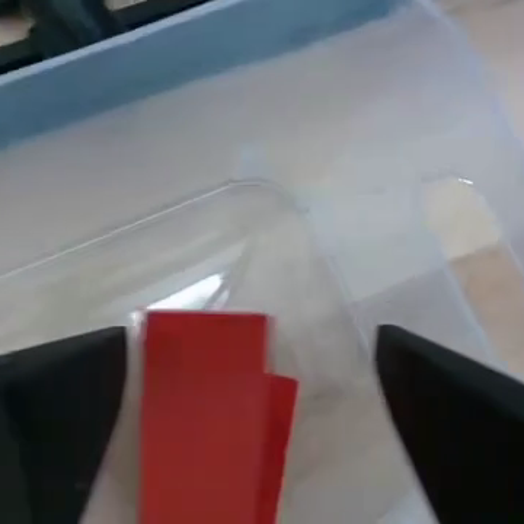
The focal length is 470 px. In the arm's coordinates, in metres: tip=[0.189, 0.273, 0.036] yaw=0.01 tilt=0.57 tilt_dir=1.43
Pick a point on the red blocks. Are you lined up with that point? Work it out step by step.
Red blocks: pixel (208, 401)
Where the gripper would land: (238, 352)
Error right in the image ~ -0.008 m
Error up in the image ~ -0.013 m
Image right, in the arm's axes = (cos(yaw), sin(yaw)) = (cos(0.01), sin(0.01)) = (1.000, 0.010)
Image up, in the arm's axes = (-sin(yaw), cos(yaw)) = (-0.010, 1.000)
Move = error right * image right + error up * image up = -0.008 * (1.000, 0.010) + (-0.013) * (-0.010, 1.000) = (-0.008, -0.013) m
Goal = tip + move = (0.189, 0.273) + (-0.008, -0.013) = (0.181, 0.260) m
Distance to move = sqrt((-0.008)**2 + (-0.013)**2) = 0.015 m
Lined up (within 0.02 m)? 0.015 < 0.02, so yes
